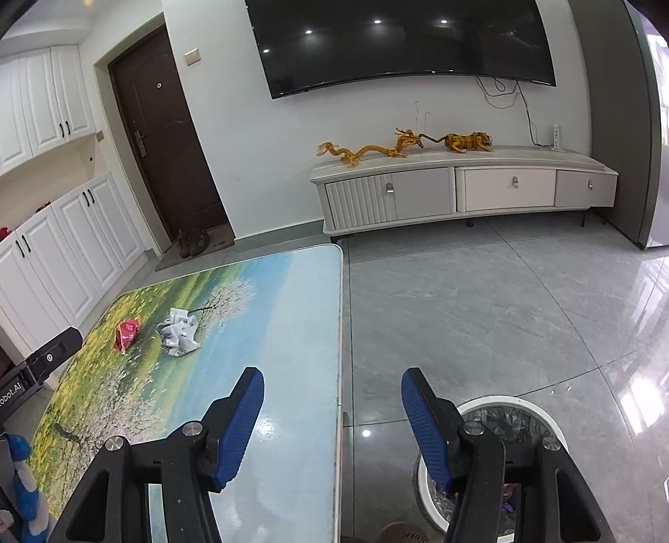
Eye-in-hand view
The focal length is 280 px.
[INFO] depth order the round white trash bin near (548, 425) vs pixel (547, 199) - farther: pixel (547, 199)
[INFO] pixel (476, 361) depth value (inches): 28.7
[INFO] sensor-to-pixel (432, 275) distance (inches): 43.7
